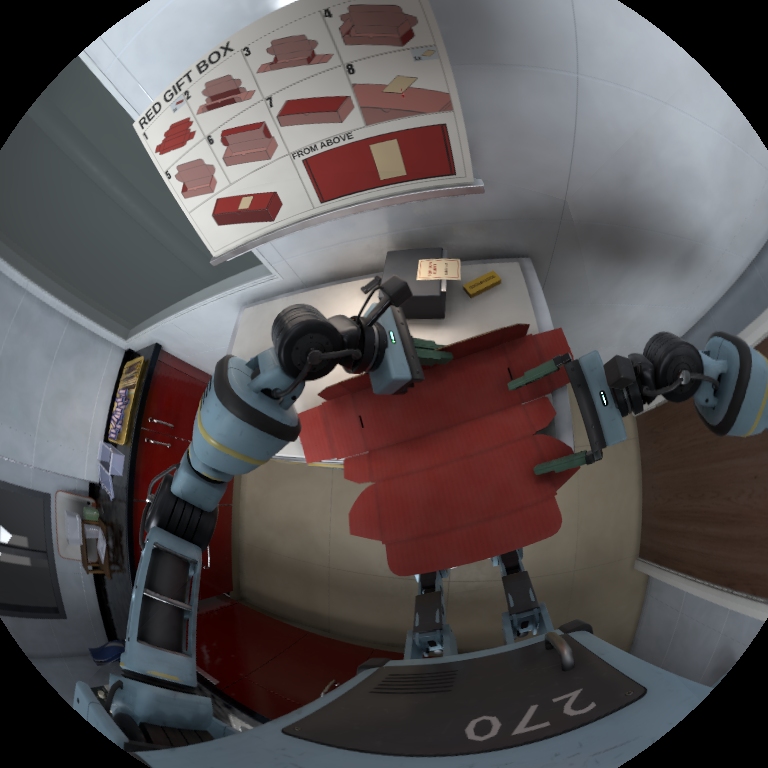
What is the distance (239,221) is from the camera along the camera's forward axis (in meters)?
0.315

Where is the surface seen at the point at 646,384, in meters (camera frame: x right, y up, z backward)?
(0.280, -0.001, -0.192)

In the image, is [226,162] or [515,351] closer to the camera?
[226,162]

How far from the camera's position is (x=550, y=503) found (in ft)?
0.942

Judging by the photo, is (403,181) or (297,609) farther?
(297,609)

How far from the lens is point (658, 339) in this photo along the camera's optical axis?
19.3 cm

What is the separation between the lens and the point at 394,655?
30.83 inches

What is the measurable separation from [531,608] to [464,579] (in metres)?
0.741

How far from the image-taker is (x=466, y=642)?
32.45 inches

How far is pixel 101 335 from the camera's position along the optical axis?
31.20 inches

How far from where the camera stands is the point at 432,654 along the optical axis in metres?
0.814

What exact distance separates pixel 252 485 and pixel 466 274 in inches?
61.59

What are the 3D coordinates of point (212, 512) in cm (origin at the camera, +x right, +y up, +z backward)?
(-23.2, -17.4, -28.6)

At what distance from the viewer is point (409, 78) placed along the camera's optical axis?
15.2 cm

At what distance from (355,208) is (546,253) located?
43.6 centimetres

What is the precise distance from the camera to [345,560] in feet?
3.724

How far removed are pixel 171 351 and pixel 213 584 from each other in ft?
4.145

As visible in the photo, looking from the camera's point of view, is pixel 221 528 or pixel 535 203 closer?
pixel 535 203

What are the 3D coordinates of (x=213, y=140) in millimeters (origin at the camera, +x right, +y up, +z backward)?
(-224, 320, -200)

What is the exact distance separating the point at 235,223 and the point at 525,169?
0.472m

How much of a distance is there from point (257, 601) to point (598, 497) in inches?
76.90

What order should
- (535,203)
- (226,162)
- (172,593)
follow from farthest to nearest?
(535,203)
(226,162)
(172,593)

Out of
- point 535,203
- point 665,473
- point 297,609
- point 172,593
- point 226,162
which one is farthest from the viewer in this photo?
point 297,609
